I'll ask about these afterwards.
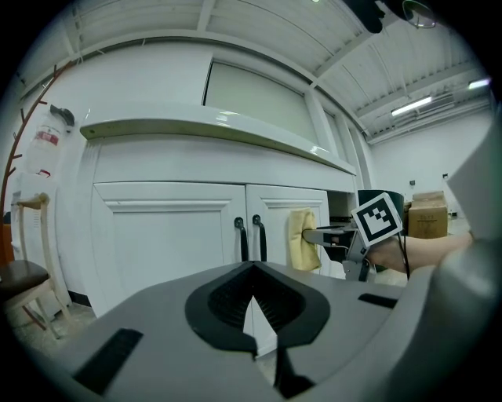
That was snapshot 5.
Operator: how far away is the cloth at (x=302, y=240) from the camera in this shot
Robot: 268 millimetres
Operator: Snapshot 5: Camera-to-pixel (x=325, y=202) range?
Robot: 354 millimetres
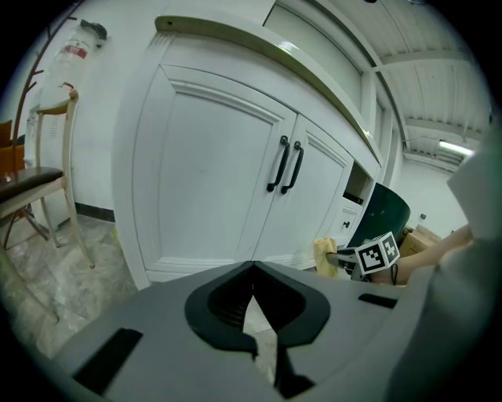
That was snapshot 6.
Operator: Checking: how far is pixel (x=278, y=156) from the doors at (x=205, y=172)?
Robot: 152 millimetres
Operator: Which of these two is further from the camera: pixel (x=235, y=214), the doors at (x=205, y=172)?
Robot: pixel (x=235, y=214)
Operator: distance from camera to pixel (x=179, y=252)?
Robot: 238 millimetres
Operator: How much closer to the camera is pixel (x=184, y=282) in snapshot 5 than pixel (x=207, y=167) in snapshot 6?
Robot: 136 millimetres
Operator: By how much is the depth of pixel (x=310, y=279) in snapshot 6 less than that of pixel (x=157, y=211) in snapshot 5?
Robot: 95 millimetres
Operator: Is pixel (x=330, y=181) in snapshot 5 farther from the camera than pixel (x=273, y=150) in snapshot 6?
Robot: yes
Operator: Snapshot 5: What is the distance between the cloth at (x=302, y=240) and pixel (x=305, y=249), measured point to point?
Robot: 25 millimetres
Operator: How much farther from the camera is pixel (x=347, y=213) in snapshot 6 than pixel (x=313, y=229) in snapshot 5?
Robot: 186 millimetres
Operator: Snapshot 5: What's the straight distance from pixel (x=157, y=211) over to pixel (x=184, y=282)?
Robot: 150 millimetres
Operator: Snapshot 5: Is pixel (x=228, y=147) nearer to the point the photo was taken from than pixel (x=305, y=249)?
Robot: yes
